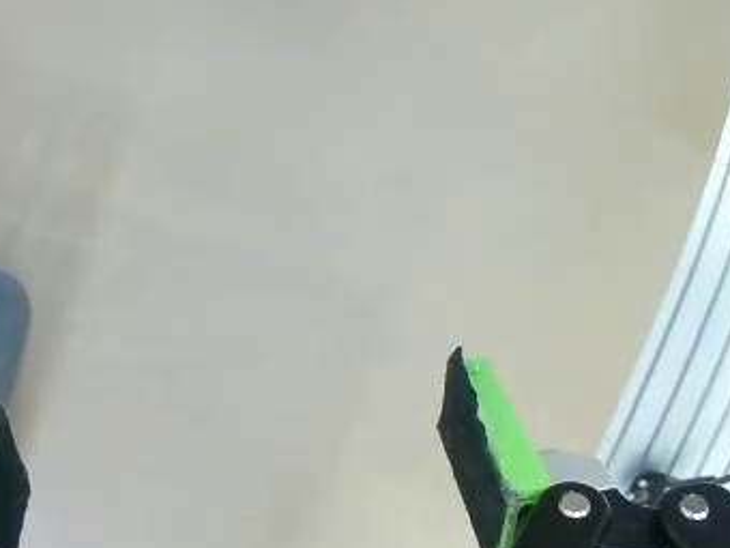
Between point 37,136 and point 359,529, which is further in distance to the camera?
point 359,529

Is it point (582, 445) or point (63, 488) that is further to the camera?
point (582, 445)

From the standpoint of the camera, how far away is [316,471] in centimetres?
38.6

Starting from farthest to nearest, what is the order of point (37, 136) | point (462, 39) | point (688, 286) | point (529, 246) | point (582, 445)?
point (688, 286) → point (582, 445) → point (529, 246) → point (462, 39) → point (37, 136)

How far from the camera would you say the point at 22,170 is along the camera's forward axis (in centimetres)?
33.5

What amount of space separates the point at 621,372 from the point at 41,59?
33.2 cm

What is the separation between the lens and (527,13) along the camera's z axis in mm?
357

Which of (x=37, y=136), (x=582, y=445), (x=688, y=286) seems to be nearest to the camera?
(x=37, y=136)

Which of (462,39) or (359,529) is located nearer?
(462,39)

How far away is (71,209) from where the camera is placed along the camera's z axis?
342 millimetres

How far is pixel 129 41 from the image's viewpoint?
1.088 ft

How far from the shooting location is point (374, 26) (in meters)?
0.348

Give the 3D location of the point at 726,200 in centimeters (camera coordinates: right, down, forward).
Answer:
(27.6, -5.0, 54.8)

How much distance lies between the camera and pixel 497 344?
1.270ft

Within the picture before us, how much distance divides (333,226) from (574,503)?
269 mm

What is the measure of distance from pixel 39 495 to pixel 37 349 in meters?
0.081

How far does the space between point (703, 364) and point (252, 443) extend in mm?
374

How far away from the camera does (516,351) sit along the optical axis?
39.0 centimetres

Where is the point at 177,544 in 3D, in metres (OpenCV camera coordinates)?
(-0.094, 0.143, 0.383)

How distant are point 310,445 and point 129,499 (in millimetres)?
96

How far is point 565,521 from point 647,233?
1.042 feet

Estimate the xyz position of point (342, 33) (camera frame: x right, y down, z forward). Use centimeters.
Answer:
(-0.9, -11.0, 34.6)

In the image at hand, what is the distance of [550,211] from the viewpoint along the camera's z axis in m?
0.378
